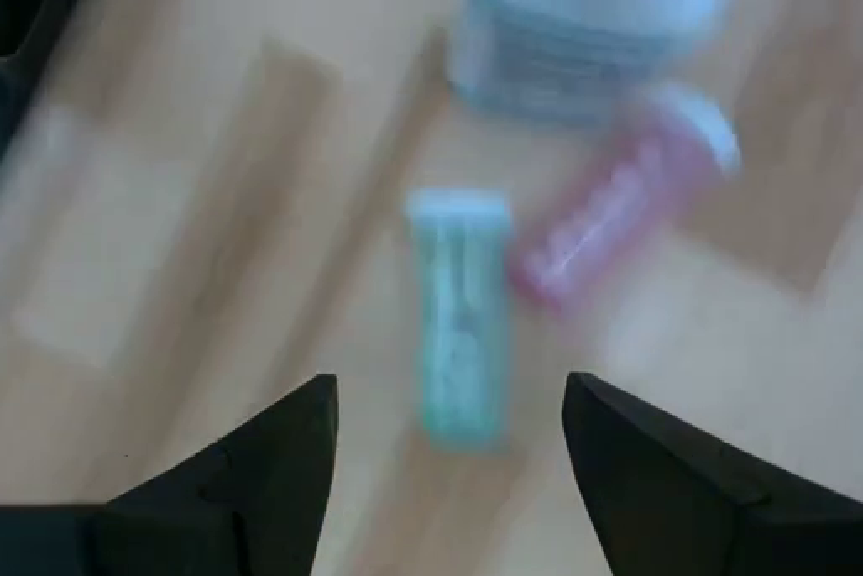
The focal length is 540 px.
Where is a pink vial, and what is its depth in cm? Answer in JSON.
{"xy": [670, 160], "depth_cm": 15.5}
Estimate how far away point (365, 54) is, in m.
0.158
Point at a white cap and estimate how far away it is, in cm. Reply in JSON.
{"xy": [674, 94], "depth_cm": 15.5}
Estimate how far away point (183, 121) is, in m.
0.159
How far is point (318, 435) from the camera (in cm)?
8.8
